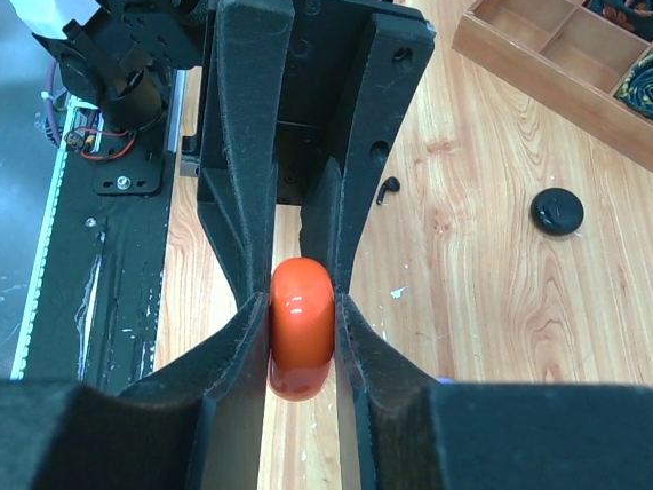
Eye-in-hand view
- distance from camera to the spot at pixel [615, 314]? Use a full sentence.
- The camera is separated from the spot at pixel [615, 314] by 41.4 cm.
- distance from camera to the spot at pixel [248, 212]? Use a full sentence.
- The camera is separated from the spot at pixel [248, 212] by 15.4 cm.
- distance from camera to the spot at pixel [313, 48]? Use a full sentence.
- The camera is separated from the spot at pixel [313, 48] by 15.2 cm.
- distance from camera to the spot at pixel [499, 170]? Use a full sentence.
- The camera is separated from the spot at pixel [499, 170] by 46.6 cm.
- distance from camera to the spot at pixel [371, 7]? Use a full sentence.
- The camera is separated from the spot at pixel [371, 7] by 14.3 cm.
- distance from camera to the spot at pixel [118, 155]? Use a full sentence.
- The camera is separated from the spot at pixel [118, 155] by 46.1 cm.
